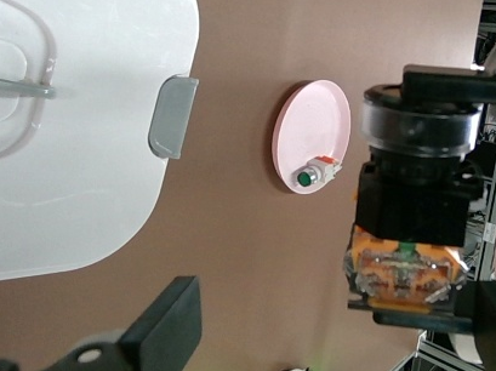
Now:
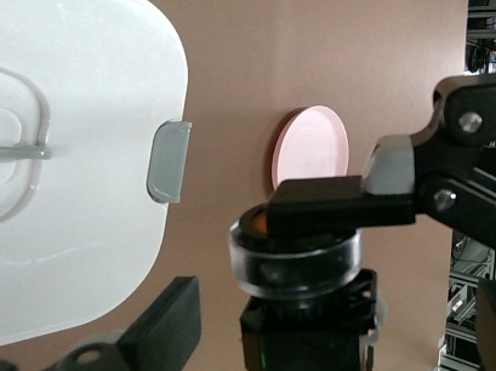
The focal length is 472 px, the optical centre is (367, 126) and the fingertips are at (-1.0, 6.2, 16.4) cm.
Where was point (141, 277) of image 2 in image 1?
[136, 228]
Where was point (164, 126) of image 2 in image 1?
[171, 80]
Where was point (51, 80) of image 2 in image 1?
[60, 19]
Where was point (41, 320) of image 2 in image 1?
[36, 261]
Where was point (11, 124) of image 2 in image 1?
[17, 59]
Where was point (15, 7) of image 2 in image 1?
out of view
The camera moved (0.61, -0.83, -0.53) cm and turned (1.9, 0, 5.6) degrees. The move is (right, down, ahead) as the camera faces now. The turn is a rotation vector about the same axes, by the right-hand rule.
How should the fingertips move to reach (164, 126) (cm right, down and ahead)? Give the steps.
Same point in image 1: (171, 80)
Lens distortion: small
Without the rotation = (171, 80) rotated by (-1.9, 0, -5.6) degrees = (169, 115)
Parallax in y = 115 − 126 = -11 px
Pixels from centre = 115 − 126 = -11 px
Depth = (focal length × move down − pixels from centre × move ahead) ÷ parallax = (472 × (-0.83) − (-11) × (-0.53)) ÷ (-11) = (-391.76 − 5.83) ÷ (-11) = -397.59 ÷ (-11) = 36.1 cm
Right of the camera = (x − centre x) × depth ÷ focal length = (164 − 367) × 36.1 ÷ 472 = -15.5 cm
Down from the camera = (y − centre y) × depth ÷ focal length = (126 − 126) × 36.1 ÷ 472 = 0.0 cm
From the fingertips = (right, down, depth) − fingertips = (-15.5, 0.0, 36.1) − (-1.0, 6.2, 16.4) = (-14.5, -6.2, 19.7) cm
Would the fingertips close on that exact spot? no
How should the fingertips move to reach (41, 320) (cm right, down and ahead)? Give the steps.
Same point in image 1: (36, 261)
Lens distortion: small
Without the rotation = (36, 261) rotated by (-1.9, 0, -5.6) degrees = (48, 310)
Parallax in y = 310 − 320 = -10 px
Pixels from centre = 310 − 126 = 184 px
Depth = (focal length × move down − pixels from centre × move ahead) ÷ parallax = (472 × (-0.83) − 184 × (-0.53)) ÷ (-10) = (-391.76 − (-97.52)) ÷ (-10) = -294.24 ÷ (-10) = 29.4 cm
Right of the camera ≈ -20.6 cm
Down from the camera ≈ 12.3 cm
From the fingertips = (right, down, depth) − fingertips = (-20.6, 12.3, 29.4) − (-1.0, 6.2, 16.4) = (-19.6, 6.1, 13.0) cm
Would the fingertips close on that exact spot? no
